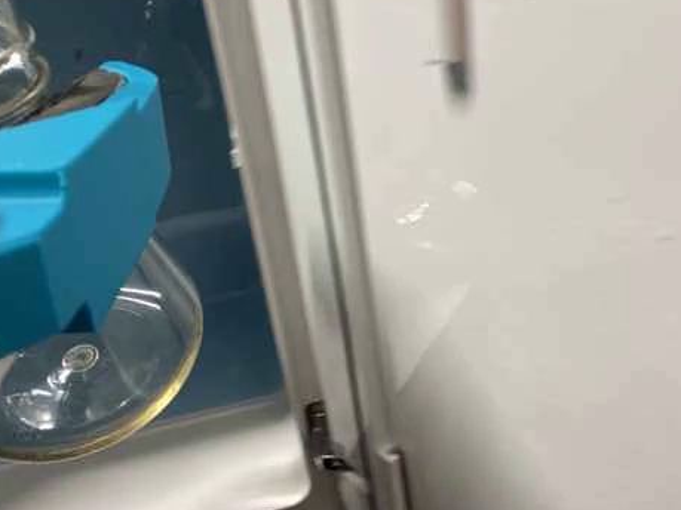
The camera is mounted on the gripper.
A string stretched from the spot at pixel (539, 389) to the spot at pixel (419, 487) would measure 9.0cm.
Looking through the camera, the spot at pixel (571, 448) is about 16.2cm away.
Of the two, the spot at pixel (451, 332) and the spot at pixel (635, 208), the farther is the spot at pixel (451, 332).
As far as I can tell, the spot at pixel (548, 172) is 13.6cm from the camera.
